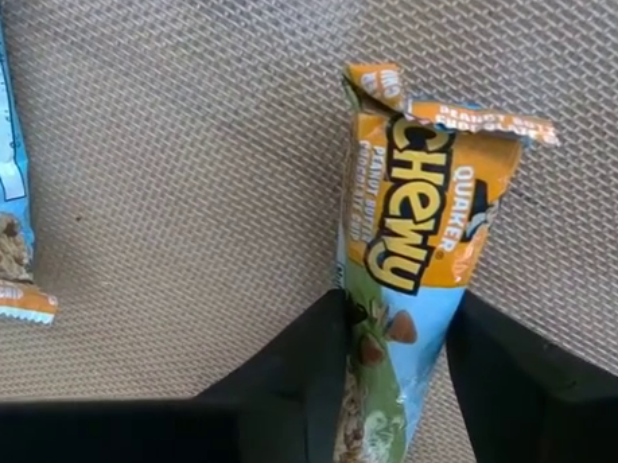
Find the depth of the orange-and-green Chewy bar at pixel (408, 256).
Answer: About 83 mm.
Find the depth of the spot at pixel (256, 269).
Answer: About 120 mm.
Find the depth of the spot at pixel (364, 300).
Answer: About 90 mm.
Find the depth of the spot at pixel (115, 100).
Answer: About 108 mm.
Find the depth of the spot at pixel (317, 411).
Answer: About 65 mm.
Find the depth of the spot at pixel (422, 92).
Answer: About 93 mm.
camera to the spot at pixel (171, 70) distance pls
Answer: About 102 mm.
